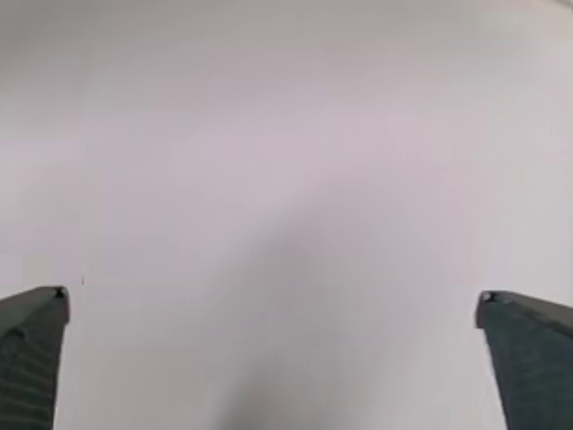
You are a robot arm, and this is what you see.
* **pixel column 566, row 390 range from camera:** 80 millimetres.
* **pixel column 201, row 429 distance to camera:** 111 millimetres.
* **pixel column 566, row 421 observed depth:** 80 millimetres.
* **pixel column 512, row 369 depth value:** 94 millimetres.
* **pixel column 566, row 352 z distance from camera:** 81 millimetres.
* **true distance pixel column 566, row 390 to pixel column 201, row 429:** 53 millimetres.
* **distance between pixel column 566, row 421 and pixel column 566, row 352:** 7 millimetres.
